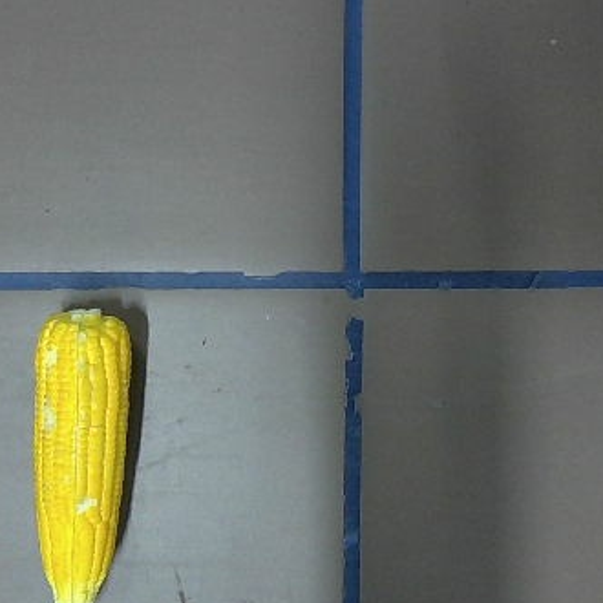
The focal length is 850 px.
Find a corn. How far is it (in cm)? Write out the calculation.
Pixel: (83, 348)
Opposite edges: (33, 459), (122, 461)
Size in pixels = sqrt((122 - 33)**2 + (461 - 459)**2) = 89 px
True size ~ 4.8 cm
Depth = focal length * true size / size in pixels = 850 * 4.8 / 89 = 45.8 cm
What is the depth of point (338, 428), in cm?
49.6
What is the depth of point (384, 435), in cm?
49.6
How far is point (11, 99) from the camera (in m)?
0.468
